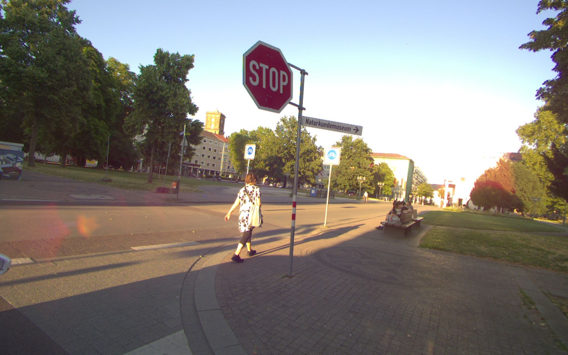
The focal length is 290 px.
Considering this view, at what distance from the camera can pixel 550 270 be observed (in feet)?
23.1

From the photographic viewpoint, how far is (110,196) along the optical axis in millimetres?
13017

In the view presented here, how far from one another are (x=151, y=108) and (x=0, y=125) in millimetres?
32098

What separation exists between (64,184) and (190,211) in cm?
919

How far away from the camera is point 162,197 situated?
15.5 meters

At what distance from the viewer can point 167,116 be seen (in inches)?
843

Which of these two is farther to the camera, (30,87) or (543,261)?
(30,87)

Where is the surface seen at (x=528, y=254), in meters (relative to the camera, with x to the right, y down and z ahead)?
(7.00, 1.91, 8.40)

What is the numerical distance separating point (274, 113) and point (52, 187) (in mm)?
14260

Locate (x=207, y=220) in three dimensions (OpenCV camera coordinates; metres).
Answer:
(-2.64, 1.13, 9.87)

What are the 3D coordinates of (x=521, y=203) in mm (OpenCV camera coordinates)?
(56292, 4034, 69626)

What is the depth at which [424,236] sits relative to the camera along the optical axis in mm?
11033

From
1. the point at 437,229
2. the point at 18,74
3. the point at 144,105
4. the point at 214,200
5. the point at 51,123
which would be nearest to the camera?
the point at 437,229

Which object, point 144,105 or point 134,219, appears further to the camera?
point 144,105

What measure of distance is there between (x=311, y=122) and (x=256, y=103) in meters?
1.13

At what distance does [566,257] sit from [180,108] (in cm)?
1962

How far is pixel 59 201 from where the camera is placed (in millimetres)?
10136

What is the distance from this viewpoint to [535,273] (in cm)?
670

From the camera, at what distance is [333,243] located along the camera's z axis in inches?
319

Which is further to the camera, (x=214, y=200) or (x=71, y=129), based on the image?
(x=71, y=129)

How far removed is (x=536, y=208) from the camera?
69.1m

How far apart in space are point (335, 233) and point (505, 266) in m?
4.63

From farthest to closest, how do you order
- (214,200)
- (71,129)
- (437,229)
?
(71,129) → (214,200) → (437,229)
